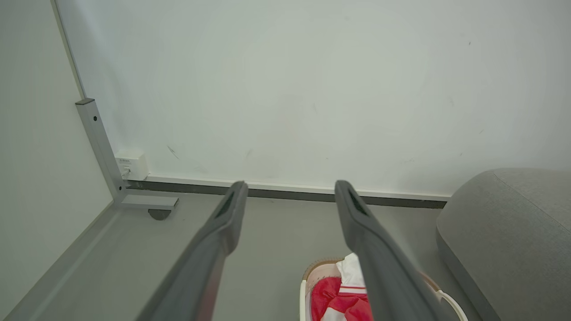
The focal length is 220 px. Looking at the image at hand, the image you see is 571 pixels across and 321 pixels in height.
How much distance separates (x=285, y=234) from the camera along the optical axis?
2.358ft

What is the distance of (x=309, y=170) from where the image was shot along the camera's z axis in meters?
0.80

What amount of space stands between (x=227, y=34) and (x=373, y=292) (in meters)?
0.67

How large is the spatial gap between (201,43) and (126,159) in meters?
0.46

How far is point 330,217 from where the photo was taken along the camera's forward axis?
0.81 metres

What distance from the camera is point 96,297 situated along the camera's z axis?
1.627 ft

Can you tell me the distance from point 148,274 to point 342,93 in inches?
29.22

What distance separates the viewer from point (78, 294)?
0.49m

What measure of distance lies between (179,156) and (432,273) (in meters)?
0.90

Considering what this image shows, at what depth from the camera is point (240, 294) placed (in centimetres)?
53.8

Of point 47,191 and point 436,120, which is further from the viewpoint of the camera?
point 436,120

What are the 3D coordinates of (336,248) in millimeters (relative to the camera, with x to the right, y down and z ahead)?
(160, 249, 687)

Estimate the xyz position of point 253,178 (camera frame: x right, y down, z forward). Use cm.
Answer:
(-12.1, 3.3, 82.0)

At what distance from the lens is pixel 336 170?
0.81 meters

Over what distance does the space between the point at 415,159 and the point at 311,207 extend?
0.41m

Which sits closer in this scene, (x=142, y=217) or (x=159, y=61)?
(x=159, y=61)

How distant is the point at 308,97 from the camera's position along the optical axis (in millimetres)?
666

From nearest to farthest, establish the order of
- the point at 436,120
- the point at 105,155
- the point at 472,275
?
1. the point at 472,275
2. the point at 105,155
3. the point at 436,120

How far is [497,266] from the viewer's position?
1.501ft

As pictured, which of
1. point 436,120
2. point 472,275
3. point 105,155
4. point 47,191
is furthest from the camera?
point 436,120

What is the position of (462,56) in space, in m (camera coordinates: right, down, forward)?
(0.505, -0.324, 0.601)

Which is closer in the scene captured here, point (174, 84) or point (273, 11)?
point (273, 11)

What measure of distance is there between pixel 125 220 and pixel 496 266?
40.42 inches
